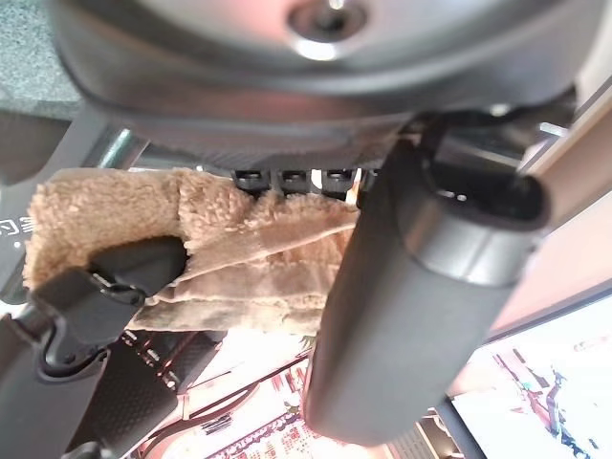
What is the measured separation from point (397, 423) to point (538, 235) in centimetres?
6.4

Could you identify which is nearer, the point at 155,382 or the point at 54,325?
the point at 54,325

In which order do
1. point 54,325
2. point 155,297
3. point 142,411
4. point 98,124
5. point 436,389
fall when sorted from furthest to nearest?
point 98,124
point 142,411
point 155,297
point 54,325
point 436,389

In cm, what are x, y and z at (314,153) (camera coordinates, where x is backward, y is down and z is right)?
(-6.7, -2.1, -0.1)

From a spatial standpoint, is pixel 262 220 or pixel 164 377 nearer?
pixel 262 220

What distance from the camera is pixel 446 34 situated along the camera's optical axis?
0.04 m

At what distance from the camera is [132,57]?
0.05 metres

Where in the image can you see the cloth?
[219, 258]

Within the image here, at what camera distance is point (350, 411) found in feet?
0.27

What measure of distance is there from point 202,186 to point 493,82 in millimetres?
116

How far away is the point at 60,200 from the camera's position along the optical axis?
121 mm

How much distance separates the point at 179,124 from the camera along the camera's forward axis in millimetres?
57

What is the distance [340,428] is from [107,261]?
113 millimetres

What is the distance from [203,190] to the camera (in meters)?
0.13

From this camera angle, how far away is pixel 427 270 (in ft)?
0.17

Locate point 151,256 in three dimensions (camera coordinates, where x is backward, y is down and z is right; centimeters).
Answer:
(-12.4, 0.6, -7.2)

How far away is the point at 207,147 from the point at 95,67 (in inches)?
0.88

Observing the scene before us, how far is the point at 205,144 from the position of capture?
0.06 meters
